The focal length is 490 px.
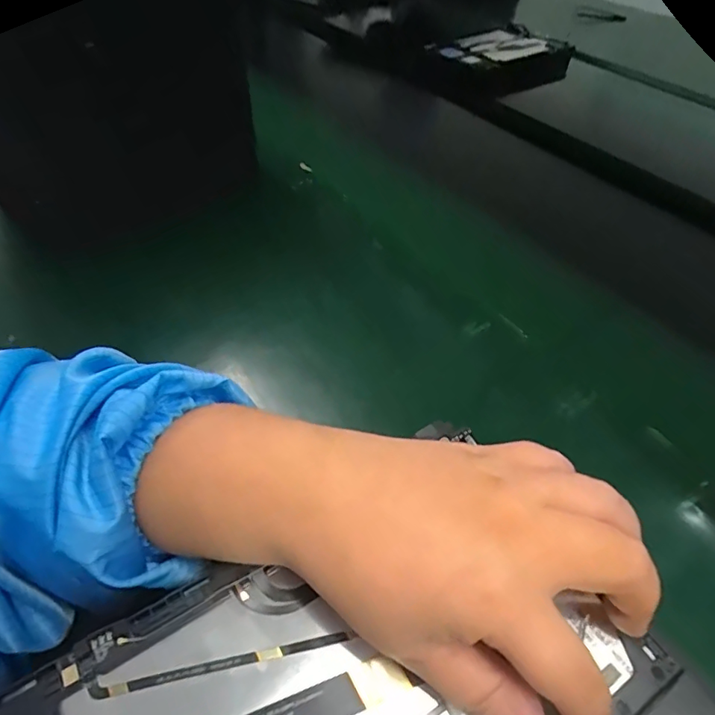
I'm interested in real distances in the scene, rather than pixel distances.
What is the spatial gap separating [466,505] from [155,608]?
0.12 meters

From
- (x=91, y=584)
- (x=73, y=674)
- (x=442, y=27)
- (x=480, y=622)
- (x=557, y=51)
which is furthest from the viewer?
(x=442, y=27)

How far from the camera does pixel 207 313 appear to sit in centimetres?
99.7

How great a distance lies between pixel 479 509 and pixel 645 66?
131.6 centimetres

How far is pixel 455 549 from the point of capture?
0.15 metres

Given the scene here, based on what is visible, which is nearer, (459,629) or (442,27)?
(459,629)

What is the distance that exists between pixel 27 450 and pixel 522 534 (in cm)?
18.2

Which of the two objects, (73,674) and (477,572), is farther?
(73,674)

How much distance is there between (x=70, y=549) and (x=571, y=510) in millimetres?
175

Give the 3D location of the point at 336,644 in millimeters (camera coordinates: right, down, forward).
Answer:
(-8, 107, 183)

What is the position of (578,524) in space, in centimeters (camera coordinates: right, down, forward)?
(7.4, 5.5, 16.3)

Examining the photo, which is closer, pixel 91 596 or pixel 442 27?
pixel 91 596

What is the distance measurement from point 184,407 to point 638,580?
0.18 metres

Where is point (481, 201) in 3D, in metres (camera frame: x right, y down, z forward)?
(0.233, -0.295, 0.926)

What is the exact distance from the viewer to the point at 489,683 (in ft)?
0.53

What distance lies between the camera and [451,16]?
1.16 metres

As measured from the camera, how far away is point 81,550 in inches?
6.76

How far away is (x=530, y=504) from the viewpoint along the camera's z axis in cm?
16.6

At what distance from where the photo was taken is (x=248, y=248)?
904 millimetres

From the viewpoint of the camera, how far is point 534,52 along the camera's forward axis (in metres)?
0.83

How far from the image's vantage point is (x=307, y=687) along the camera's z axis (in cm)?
17.4

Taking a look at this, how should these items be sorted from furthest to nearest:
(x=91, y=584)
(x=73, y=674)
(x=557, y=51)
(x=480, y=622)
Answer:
(x=557, y=51) > (x=91, y=584) > (x=73, y=674) > (x=480, y=622)

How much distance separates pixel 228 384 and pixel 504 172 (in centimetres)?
81.9
